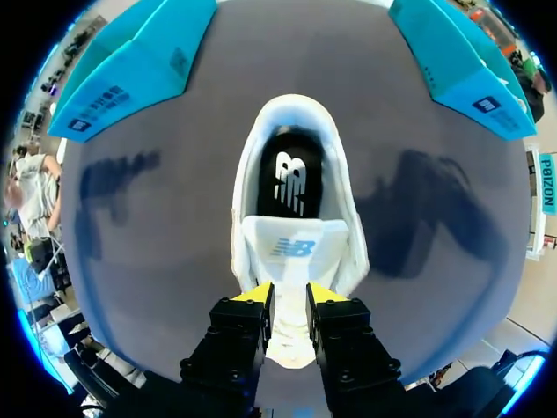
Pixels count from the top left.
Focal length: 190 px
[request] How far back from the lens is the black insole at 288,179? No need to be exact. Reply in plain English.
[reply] The depth of the black insole at 288,179 is 17 centimetres.
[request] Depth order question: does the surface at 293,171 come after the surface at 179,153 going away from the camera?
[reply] No.
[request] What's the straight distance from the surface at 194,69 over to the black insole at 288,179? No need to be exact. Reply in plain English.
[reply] The segment joining the surface at 194,69 and the black insole at 288,179 has a length of 26 centimetres.
